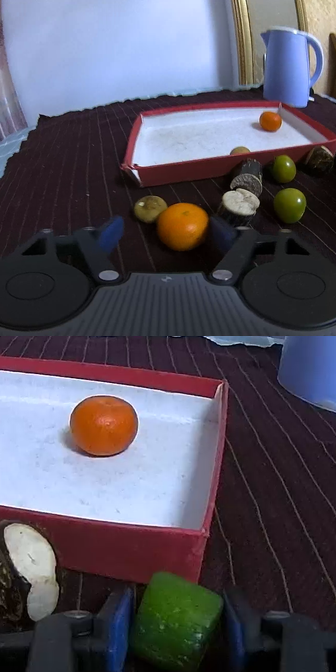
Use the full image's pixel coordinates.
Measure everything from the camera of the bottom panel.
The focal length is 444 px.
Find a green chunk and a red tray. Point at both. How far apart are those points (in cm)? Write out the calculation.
Green chunk: at (177, 631), depth ≈ 12.1 cm
Red tray: at (96, 535), depth ≈ 17.2 cm
Offset in the image plane ≈ 3.8 cm
Depth offset = 17.2 - 12.1 = 5.1 cm
Distance = √(offset in the image plane² + depth offset²) = √(3.8² + 5.1²) = 6.4 cm
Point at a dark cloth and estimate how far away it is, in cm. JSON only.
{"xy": [310, 514], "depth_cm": 24.2}
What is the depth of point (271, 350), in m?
0.538
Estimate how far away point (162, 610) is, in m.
0.123
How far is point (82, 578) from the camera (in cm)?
18.5
